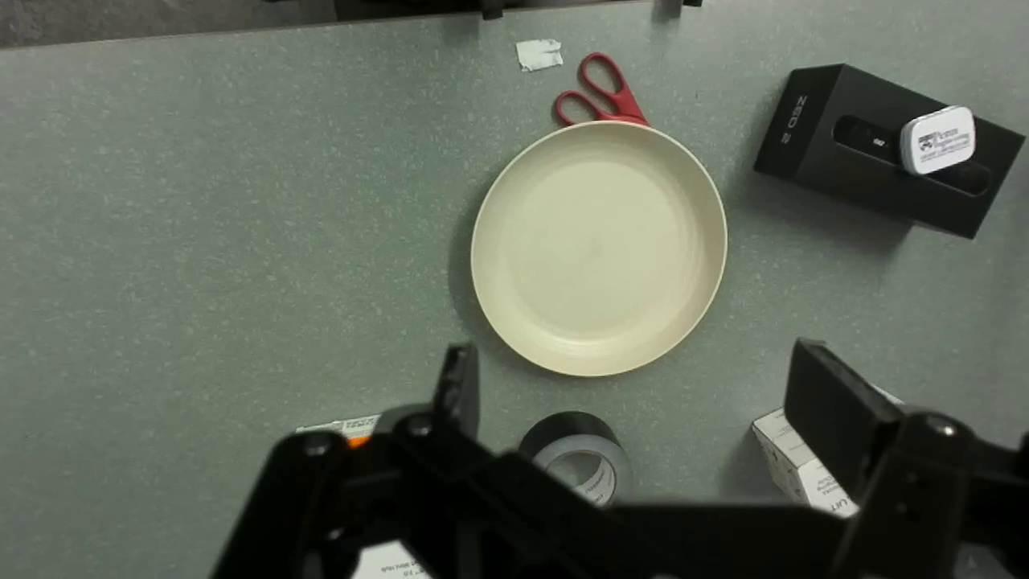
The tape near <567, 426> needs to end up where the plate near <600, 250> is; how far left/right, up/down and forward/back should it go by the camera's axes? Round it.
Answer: 0.03 meters to the right, 0.18 meters up and 0.02 meters back
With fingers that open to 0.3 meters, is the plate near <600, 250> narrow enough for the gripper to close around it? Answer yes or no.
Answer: Yes
